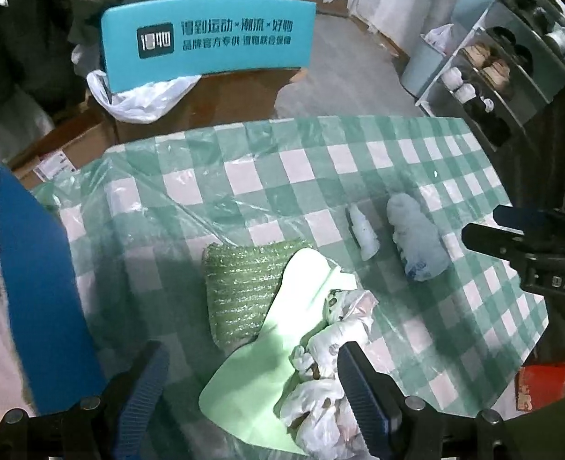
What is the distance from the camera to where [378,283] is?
27.8 centimetres

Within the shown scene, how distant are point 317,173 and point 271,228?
8.5 cm

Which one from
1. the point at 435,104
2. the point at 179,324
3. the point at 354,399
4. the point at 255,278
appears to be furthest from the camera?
the point at 435,104

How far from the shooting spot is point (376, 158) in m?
0.338

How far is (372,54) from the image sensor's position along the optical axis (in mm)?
1275

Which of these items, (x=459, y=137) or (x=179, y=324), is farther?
(x=459, y=137)

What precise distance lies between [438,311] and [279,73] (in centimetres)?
47.1

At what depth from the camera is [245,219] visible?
25.7 centimetres

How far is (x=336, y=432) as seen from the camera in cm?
16.8

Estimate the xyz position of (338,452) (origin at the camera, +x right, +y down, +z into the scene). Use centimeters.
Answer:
(4.9, 16.5, 16.8)

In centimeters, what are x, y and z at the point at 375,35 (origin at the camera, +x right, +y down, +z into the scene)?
(59.0, -119.5, 139.6)

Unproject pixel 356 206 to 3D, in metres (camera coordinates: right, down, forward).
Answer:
(0.081, -0.027, 0.305)

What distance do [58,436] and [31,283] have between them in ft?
0.343

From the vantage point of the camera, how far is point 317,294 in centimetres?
23.7

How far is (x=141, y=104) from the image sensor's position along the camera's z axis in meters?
0.359

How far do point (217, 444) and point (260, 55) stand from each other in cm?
52.0

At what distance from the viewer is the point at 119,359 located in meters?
0.170

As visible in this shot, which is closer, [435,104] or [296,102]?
[296,102]

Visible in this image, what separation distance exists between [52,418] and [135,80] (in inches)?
16.92

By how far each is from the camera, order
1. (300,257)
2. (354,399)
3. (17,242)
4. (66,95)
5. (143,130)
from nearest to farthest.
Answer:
(354,399), (17,242), (300,257), (143,130), (66,95)

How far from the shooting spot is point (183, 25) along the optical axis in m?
0.319

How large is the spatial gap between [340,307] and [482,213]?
0.327 metres

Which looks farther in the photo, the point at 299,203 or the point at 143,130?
the point at 143,130
